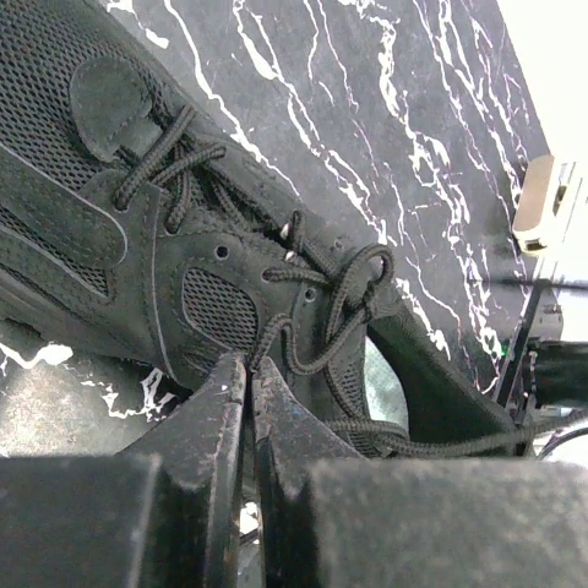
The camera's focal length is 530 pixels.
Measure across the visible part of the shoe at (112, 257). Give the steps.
Real span ≈ 9.1 cm
Endpoints: (46, 336), (220, 130)
Span in the image = √((220 - 46)² + (336 - 130)²) = 270 px
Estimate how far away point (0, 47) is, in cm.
12.7
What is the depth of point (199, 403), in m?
0.104
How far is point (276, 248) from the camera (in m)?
0.158
